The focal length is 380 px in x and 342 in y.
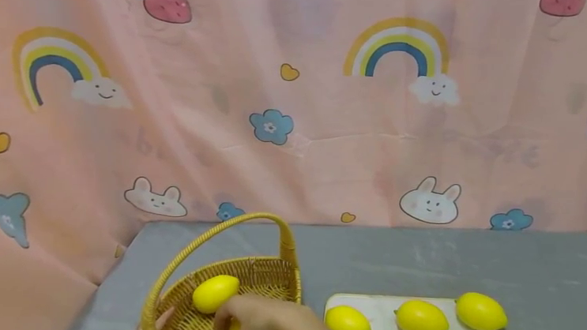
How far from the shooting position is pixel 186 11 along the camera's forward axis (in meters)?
0.602

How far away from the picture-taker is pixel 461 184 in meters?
0.733

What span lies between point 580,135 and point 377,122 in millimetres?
365

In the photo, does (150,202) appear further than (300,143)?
Yes

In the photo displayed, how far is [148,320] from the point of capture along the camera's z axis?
46.6 centimetres

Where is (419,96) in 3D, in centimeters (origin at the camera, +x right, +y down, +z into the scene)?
(22.3, -13.4, 64.7)

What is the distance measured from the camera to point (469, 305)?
0.569m

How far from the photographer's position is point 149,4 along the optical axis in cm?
59.8

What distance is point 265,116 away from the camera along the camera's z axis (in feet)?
2.264

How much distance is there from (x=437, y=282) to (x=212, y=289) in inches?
15.04

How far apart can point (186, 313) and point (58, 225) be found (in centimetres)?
24.9

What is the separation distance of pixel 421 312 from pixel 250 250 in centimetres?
34.9

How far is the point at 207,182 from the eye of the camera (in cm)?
79.4

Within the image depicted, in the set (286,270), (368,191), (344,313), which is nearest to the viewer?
(344,313)

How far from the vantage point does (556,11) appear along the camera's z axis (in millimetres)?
534

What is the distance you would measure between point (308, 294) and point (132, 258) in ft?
1.161

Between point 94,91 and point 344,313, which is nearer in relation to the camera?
point 344,313

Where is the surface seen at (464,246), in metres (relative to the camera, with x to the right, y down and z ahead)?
(0.340, 0.179, 0.732)

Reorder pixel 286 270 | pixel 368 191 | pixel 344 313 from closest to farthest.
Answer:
pixel 344 313, pixel 286 270, pixel 368 191

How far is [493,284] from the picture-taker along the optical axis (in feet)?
2.122

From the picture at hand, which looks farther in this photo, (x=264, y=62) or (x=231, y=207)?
(x=231, y=207)

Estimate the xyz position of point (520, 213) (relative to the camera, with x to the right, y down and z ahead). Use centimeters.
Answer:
(45.9, 11.0, 73.4)

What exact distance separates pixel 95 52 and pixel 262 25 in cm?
27.9
